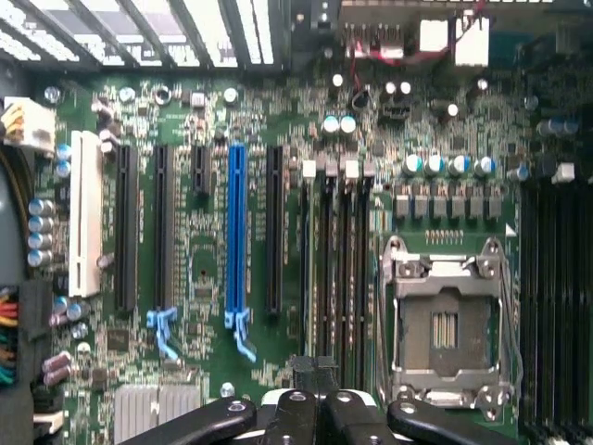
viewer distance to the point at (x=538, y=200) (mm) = 203
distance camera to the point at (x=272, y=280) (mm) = 200
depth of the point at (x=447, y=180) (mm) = 207
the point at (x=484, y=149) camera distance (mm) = 207
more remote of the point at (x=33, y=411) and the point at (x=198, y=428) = point at (x=33, y=411)
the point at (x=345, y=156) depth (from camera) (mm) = 201
